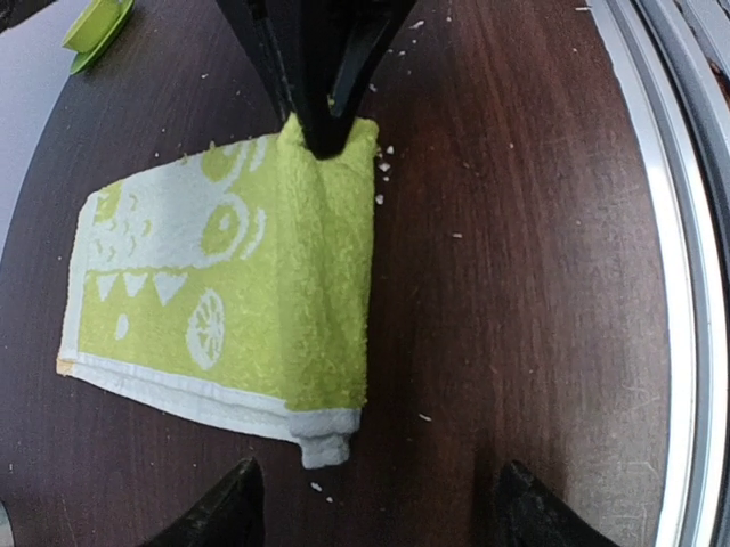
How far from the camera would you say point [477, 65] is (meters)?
0.149 m.

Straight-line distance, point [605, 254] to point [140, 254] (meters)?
0.223 m.

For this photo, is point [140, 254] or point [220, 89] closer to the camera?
Point [140, 254].

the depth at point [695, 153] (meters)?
0.104 m.

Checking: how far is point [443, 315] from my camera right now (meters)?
0.131 m.

